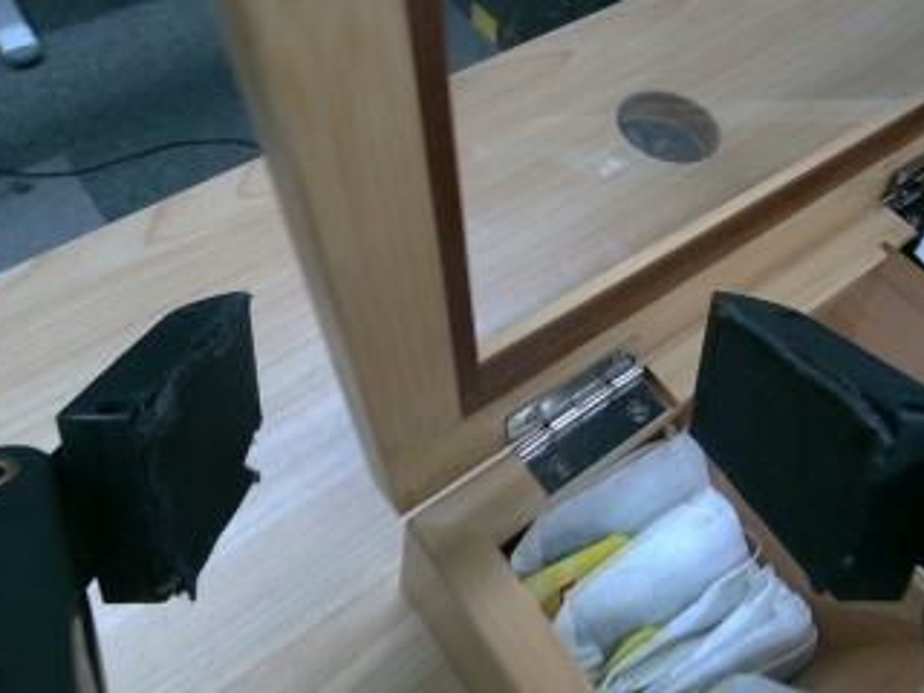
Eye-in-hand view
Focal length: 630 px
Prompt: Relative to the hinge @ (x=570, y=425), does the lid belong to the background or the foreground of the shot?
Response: The background

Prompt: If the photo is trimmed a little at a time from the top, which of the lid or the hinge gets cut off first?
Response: The lid

